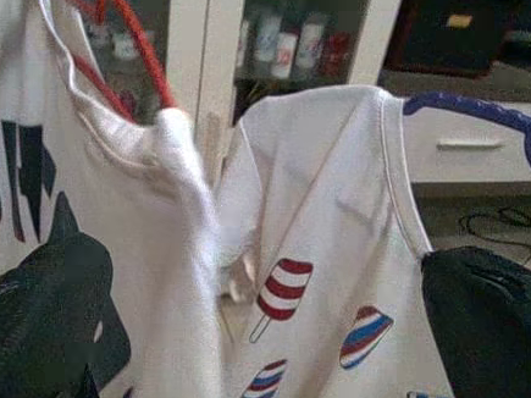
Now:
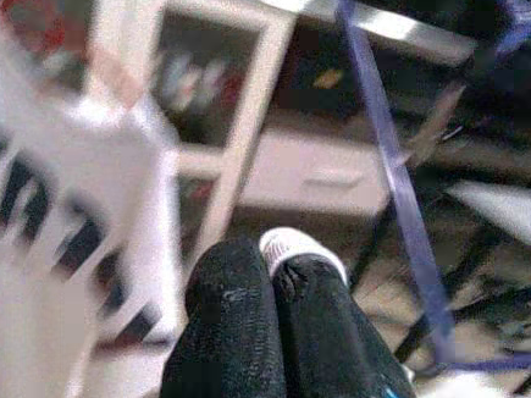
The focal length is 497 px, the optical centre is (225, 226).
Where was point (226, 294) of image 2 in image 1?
on the gripper
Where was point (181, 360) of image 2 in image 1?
on the gripper
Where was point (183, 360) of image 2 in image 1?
on the gripper
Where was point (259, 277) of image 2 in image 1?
on the gripper
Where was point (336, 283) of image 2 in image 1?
on the gripper
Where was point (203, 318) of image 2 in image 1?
on the gripper
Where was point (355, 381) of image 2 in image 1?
on the gripper
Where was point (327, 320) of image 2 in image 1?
on the gripper
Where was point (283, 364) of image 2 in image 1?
on the gripper
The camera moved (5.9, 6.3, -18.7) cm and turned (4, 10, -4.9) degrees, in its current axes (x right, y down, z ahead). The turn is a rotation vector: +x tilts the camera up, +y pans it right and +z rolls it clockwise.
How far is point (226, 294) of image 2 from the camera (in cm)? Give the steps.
Same point in image 1: it moves with the camera, so can't triangulate
Depth by eye ~ 7.3 cm
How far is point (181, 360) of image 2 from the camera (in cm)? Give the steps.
Same point in image 1: it moves with the camera, so can't triangulate
Depth by eye ~ 6.8 cm
